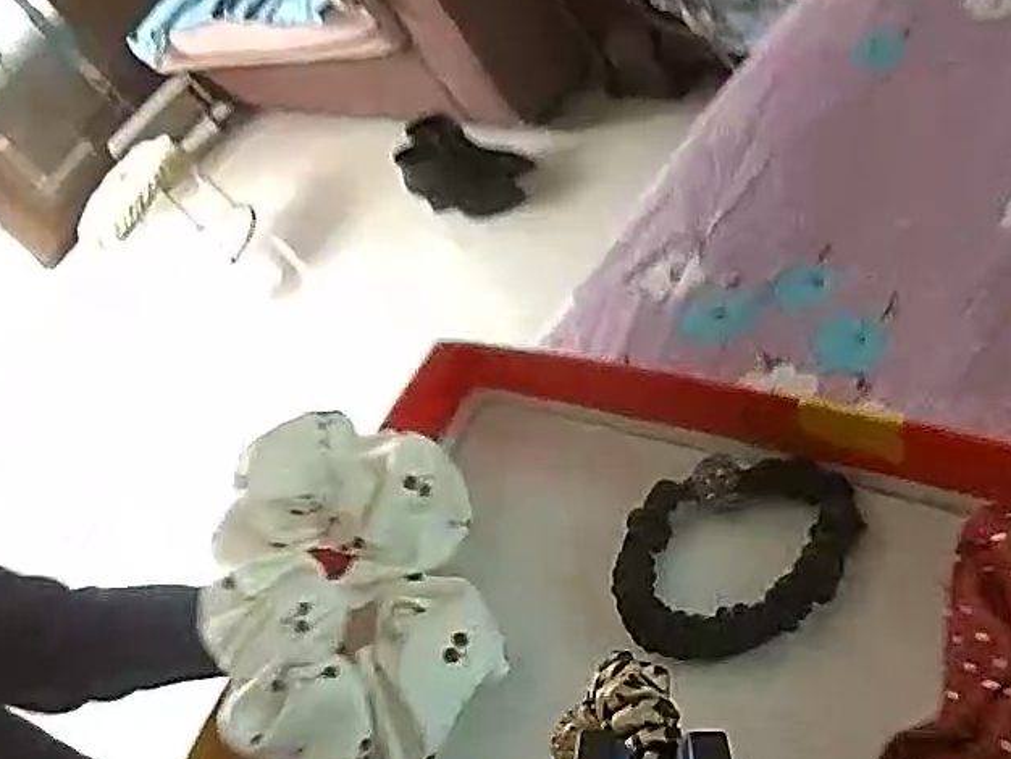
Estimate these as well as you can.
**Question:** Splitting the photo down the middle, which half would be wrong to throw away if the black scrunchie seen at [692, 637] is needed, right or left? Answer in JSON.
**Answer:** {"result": "right"}

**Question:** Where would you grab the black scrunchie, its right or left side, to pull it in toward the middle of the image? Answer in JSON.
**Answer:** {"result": "left"}

